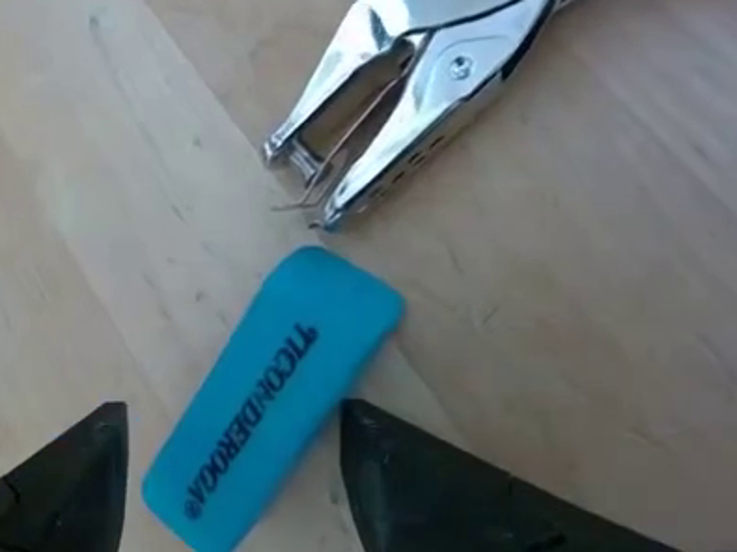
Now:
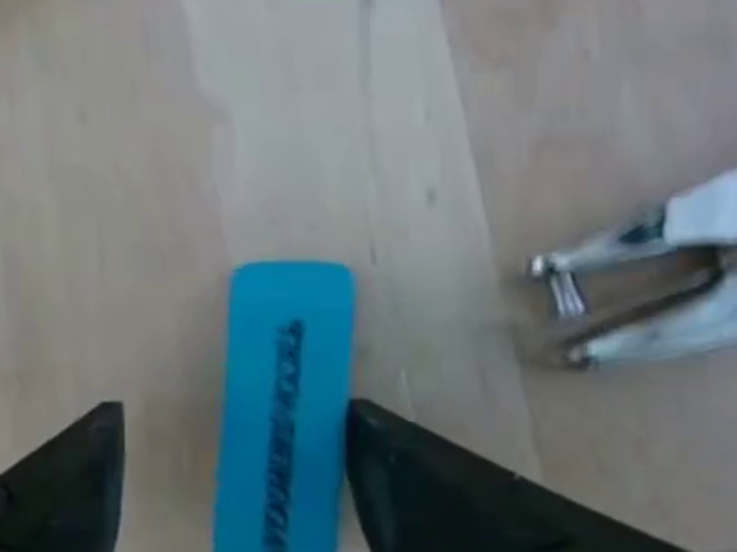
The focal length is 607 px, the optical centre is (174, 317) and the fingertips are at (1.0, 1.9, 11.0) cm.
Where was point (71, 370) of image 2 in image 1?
[22, 412]
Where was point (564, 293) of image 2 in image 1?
[300, 159]
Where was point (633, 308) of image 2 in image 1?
[349, 137]
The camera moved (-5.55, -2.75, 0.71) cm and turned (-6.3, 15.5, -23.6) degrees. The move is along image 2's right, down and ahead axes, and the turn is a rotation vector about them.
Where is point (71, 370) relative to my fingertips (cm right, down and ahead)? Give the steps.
In image 1: (22, 412)
Lens distortion: small
Corrected for the turn = (22, 412) rotated by (6.3, -15.5, 23.6) degrees = (-180, 241)
Parallax in x = -180 - 71 = -251 px
Pixels from centre = -180 - 174 = -354 px
Depth = (focal length * move right - pixels from centre * move ahead) / parallax = (607 * (-5.55) - (-354) * 0.71) / (-251) = (-3368.85 - (-251.34)) / (-251) = -3117.51 / (-251) = 12.4 cm
Right of the camera = (x - centre x) * depth / focal length = (71 - 174) * 12.4 / 607 = -2.1 cm
Down from the camera = (y - centre y) * depth / focal length = (370 - 317) * 12.4 / 607 = 1.1 cm
From the fingertips = (right, down, depth) - fingertips = (-2.1, 1.1, 12.4) - (1.0, 1.9, 11.0) = (-3.1, -0.8, 1.4) cm
Would closing now pinch that exact spot? no
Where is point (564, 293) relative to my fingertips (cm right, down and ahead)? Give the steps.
In image 1: (300, 159)
Lens distortion: small
Corrected for the turn = (300, 159) rotated by (6.3, -15.5, 23.6) degrees = (206, 125)
Parallax in x = 206 - 564 = -358 px
Pixels from centre = 206 - 174 = 32 px
Depth = (focal length * move right - pixels from centre * move ahead) / parallax = (607 * (-5.55) - 32 * 0.71) / (-358) = (-3368.85 - 22.72) / (-358) = -3391.57 / (-358) = 9.5 cm
Right of the camera = (x - centre x) * depth / focal length = (564 - 174) * 9.5 / 607 = 6.1 cm
Down from the camera = (y - centre y) * depth / focal length = (293 - 317) * 9.5 / 607 = -0.4 cm
From the fingertips = (right, down, depth) - fingertips = (6.1, -0.4, 9.5) - (1.0, 1.9, 11.0) = (5.1, -2.3, -1.5) cm
Would closing now pinch that exact spot? no
